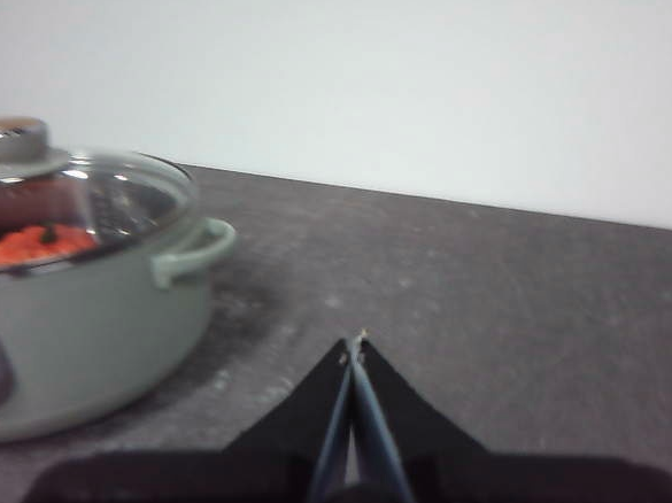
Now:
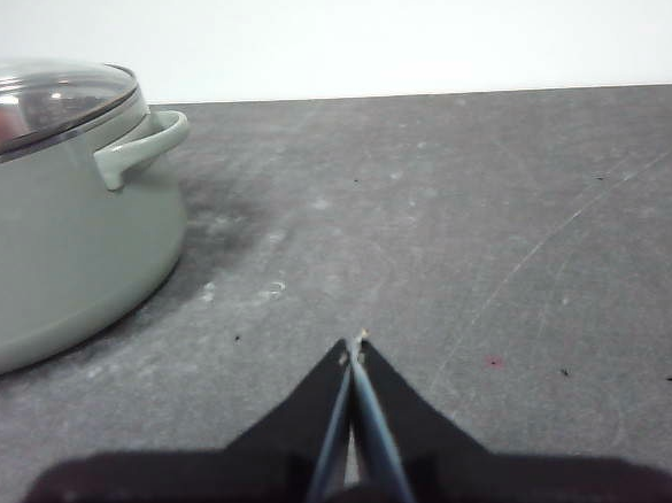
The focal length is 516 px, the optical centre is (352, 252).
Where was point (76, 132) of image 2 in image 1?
[141, 243]
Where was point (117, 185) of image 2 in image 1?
[167, 287]
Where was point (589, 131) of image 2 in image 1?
[586, 267]
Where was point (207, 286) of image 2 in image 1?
[221, 373]
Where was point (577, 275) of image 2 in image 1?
[556, 419]
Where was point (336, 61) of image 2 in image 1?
[363, 156]
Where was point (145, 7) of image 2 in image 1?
[199, 82]
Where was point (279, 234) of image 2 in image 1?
[292, 328]
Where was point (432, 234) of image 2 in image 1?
[431, 353]
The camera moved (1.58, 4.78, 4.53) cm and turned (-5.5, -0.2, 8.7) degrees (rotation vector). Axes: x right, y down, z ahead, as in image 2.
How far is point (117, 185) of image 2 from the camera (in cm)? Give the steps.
In image 1: (167, 287)
Lens distortion: small
Corrected for the turn = (167, 287) rotated by (5.5, 0.2, -8.7) degrees = (173, 265)
Parallax in y = 265 - 185 = 80 px
Pixels from centre = 265 - 252 = 13 px
Depth = (focal length · move down - pixels from centre · move ahead) / parallax = (516 · 4.78 - 13 · 4.53) / 80 = (2466.48 - 58.89) / 80 = 2407.59 / 80 = 30.1 cm
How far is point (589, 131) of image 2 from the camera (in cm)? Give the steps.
In image 1: (586, 267)
Lens distortion: small
Corrected for the turn = (586, 267) rotated by (5.5, 0.2, -8.7) degrees = (585, 182)
Parallax in y = 182 - 131 = 51 px
Pixels from centre = 182 - 252 = -70 px
Depth = (focal length · move down - pixels from centre · move ahead) / parallax = (516 · 4.78 - (-70) · 4.53) / 51 = (2466.48 - (-317.1)) / 51 = 2783.58 / 51 = 54.6 cm
